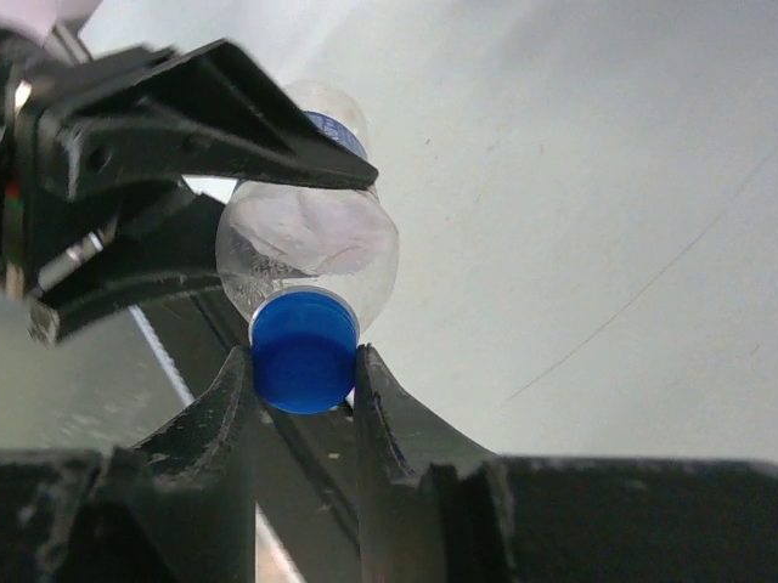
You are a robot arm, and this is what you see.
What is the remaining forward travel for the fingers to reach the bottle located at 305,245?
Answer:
About 1.7 in along the axis.
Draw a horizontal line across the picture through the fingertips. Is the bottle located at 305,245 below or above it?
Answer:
The bottle located at 305,245 appears above the fingertips in the picture.
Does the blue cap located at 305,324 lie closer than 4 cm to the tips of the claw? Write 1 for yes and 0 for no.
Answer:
1
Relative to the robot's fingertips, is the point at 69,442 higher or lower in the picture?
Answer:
The point at 69,442 is lower in the picture.
